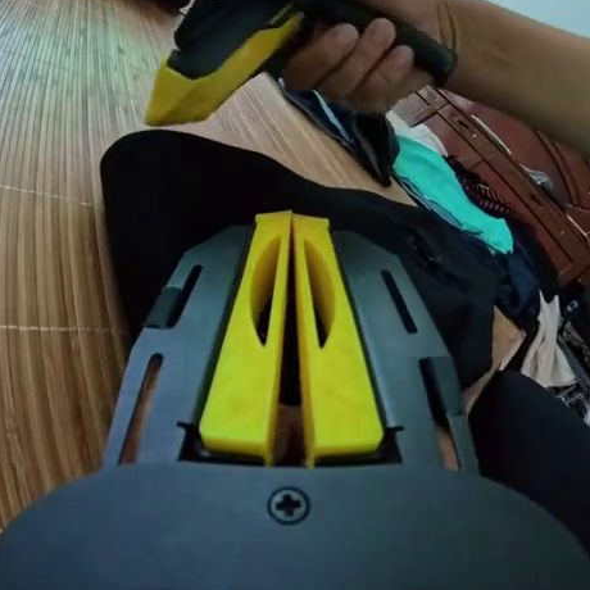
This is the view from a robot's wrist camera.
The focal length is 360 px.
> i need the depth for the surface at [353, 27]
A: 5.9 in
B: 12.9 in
A
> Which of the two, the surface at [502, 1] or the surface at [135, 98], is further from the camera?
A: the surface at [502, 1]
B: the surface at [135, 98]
A
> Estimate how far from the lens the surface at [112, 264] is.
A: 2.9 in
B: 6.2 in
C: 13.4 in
B
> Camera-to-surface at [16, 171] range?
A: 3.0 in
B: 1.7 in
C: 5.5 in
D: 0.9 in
C
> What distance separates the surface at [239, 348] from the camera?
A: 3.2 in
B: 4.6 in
A
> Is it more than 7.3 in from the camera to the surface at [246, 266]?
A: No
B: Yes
A
